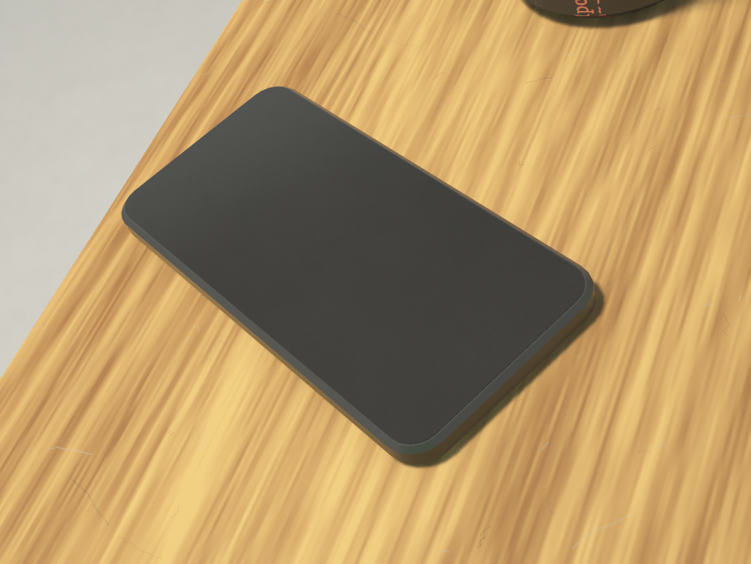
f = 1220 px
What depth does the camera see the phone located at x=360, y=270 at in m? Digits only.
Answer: 0.34
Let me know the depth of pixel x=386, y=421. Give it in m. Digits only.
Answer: 0.31
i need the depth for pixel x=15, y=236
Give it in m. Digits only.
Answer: 1.38
